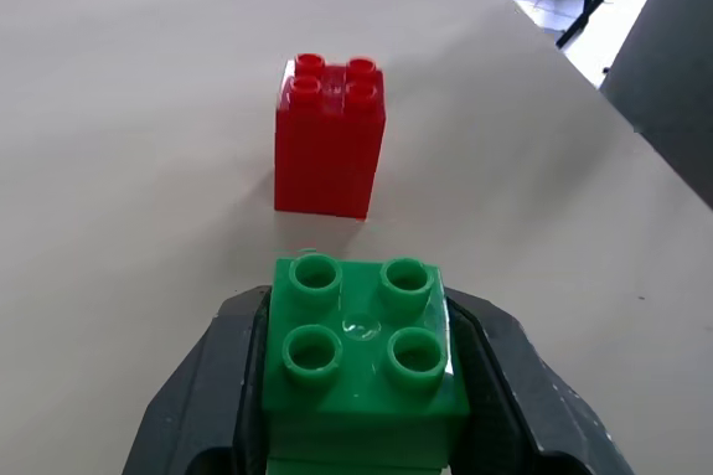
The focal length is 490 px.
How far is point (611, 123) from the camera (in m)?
0.229
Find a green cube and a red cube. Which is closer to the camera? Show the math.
Green cube: at (361, 371), depth ≈ 7.5 cm
Red cube: at (329, 132), depth ≈ 14.7 cm
Comparison: 7.5 < 14.7
Closer: green cube
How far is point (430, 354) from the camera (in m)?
0.075
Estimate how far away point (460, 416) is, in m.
0.071
